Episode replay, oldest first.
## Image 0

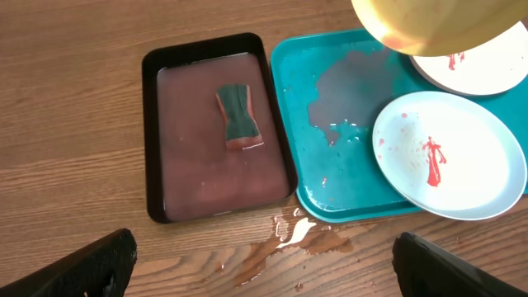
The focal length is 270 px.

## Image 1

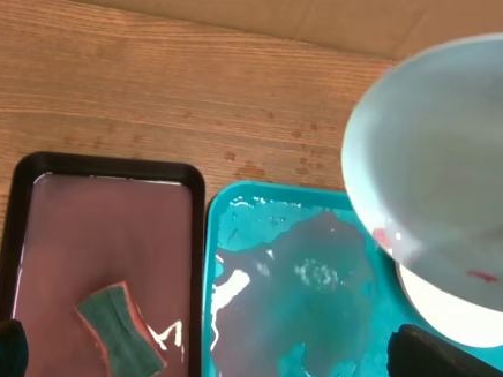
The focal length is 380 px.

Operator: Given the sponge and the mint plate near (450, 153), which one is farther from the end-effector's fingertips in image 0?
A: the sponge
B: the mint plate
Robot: B: the mint plate
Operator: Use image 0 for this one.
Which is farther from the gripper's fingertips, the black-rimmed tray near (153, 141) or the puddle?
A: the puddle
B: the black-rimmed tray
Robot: B: the black-rimmed tray
